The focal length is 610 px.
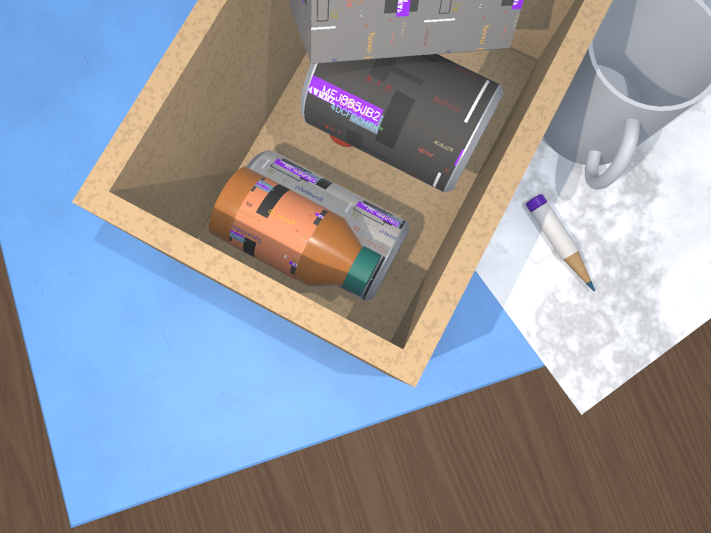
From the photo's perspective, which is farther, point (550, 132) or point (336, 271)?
point (550, 132)

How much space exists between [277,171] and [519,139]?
17.6 centimetres

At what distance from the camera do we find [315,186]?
16.85 inches

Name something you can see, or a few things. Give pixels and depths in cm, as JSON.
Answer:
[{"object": "mug", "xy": [641, 67], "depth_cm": 48.2}, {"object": "can", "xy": [403, 111], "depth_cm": 35.5}, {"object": "bottle", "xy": [291, 233], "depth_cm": 37.0}, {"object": "marker", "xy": [558, 236], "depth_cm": 47.3}]

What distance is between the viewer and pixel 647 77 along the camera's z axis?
483 mm

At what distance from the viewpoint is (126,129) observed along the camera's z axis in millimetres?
321

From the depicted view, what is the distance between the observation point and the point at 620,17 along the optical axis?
0.437m

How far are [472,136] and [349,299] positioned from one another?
0.579ft

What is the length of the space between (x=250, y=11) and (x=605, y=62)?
301 millimetres

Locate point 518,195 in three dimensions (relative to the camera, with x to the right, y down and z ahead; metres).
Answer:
(0.132, -0.057, 0.493)

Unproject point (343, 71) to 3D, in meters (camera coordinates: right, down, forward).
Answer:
(-0.007, -0.114, 0.357)

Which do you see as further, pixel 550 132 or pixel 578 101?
pixel 550 132

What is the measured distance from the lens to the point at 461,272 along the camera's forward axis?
31.1 cm

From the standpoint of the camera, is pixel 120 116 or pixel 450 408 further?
pixel 450 408

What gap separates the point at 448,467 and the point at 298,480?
301 mm

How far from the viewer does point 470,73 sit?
1.199ft

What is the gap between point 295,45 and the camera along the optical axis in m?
0.473

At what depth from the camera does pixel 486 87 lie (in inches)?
14.11
